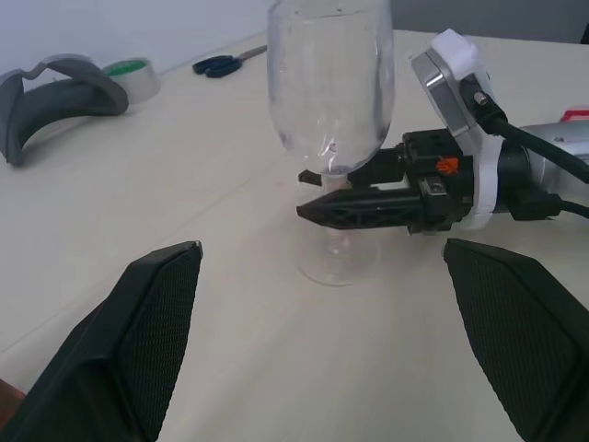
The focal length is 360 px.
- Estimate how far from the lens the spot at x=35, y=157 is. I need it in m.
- 0.493 m.
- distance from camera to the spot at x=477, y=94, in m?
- 0.169 m.
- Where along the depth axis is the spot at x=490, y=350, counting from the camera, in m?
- 0.080 m.
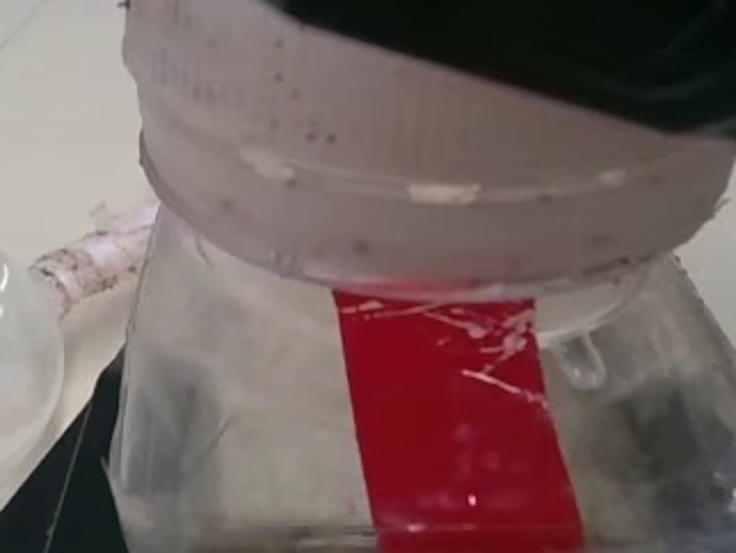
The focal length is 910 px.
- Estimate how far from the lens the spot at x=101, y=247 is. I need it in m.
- 0.251 m.
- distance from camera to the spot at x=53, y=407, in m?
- 0.235 m.
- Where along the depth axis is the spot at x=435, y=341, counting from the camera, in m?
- 0.058 m.
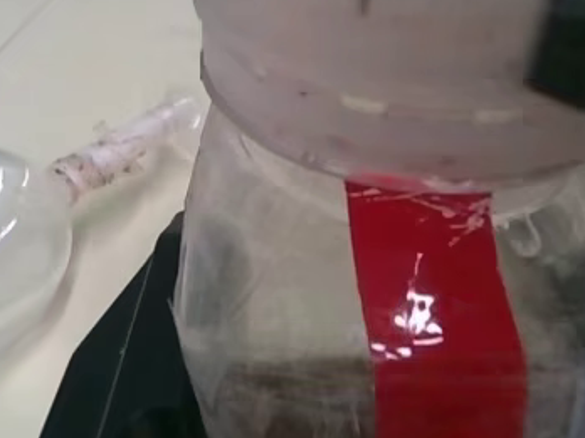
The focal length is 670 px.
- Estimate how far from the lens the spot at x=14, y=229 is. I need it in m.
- 0.229 m.
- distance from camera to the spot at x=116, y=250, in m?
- 0.275 m.
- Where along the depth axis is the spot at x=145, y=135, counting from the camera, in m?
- 0.282 m.
